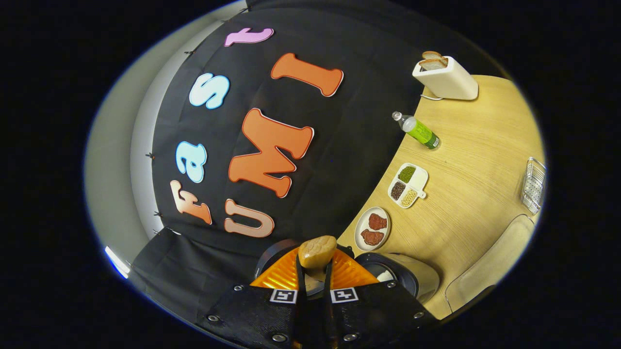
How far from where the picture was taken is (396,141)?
0.650m

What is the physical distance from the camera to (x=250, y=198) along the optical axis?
75.8 cm

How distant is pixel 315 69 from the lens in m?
0.499

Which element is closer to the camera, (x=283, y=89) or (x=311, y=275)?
(x=311, y=275)

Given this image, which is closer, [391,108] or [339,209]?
[391,108]

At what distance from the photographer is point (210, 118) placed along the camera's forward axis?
56.9 centimetres

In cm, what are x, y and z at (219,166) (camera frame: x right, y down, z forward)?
(-46.3, -6.2, 67.3)

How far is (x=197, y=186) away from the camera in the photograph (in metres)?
0.713

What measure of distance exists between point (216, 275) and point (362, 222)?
99.9 centimetres

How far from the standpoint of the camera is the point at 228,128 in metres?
0.599

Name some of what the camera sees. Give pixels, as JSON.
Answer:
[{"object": "table", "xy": [465, 160]}]

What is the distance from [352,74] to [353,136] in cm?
33.0

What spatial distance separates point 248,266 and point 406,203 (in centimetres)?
105.9

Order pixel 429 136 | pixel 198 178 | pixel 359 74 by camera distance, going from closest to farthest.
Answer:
pixel 429 136 → pixel 359 74 → pixel 198 178

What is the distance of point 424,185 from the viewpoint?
0.414 meters

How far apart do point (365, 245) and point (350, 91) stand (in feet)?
2.456

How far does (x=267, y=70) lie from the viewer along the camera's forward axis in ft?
1.626

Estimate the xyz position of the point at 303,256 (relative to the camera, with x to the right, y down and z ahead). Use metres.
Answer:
(-0.006, 0.067, 0.103)
